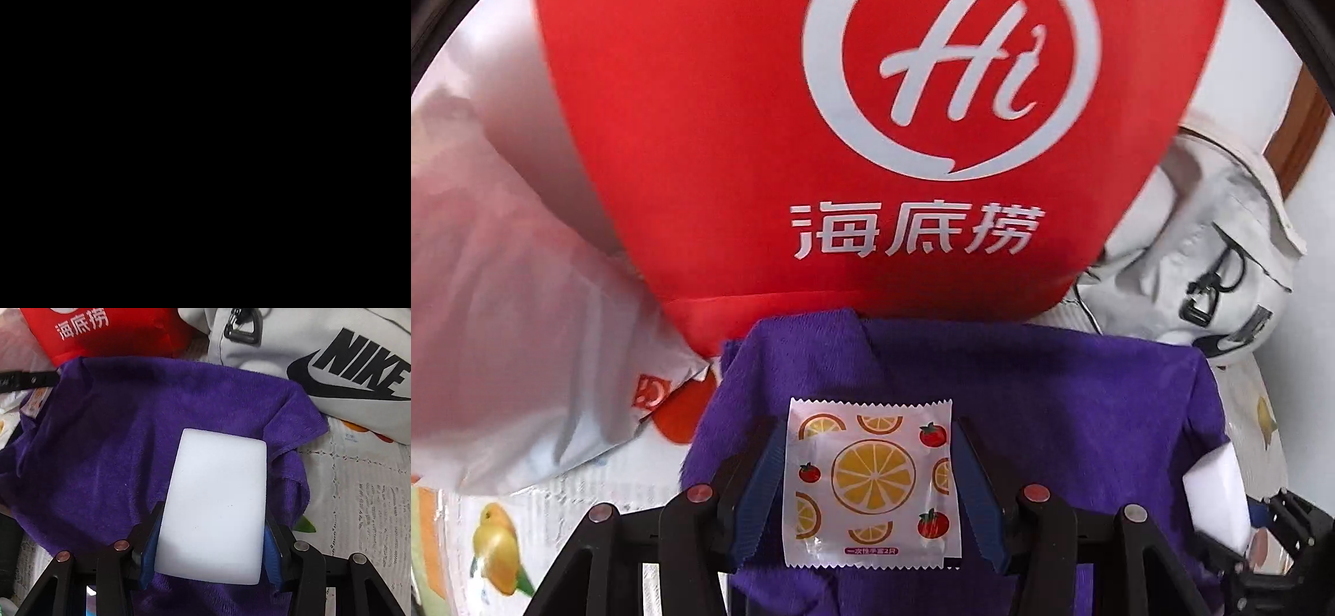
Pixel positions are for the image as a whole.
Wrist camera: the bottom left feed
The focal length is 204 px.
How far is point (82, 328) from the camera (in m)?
0.182
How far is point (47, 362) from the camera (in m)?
0.245
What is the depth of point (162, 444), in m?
0.179
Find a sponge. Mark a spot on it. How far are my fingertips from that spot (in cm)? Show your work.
Where the fingertips would meet: at (213, 510), depth ≈ 12.9 cm
Sponge: at (214, 507), depth ≈ 9.8 cm
Forward = object depth - fingertip depth = 9.8 - 12.9 = -3.1 cm
Right of the fingertips ≈ 0.0 cm
Down from the fingertips ≈ -1.0 cm
Distance = √(forward² + right² + down²) = √((-3.1)² + 0.0² + (-1.0)²) = 3.3 cm
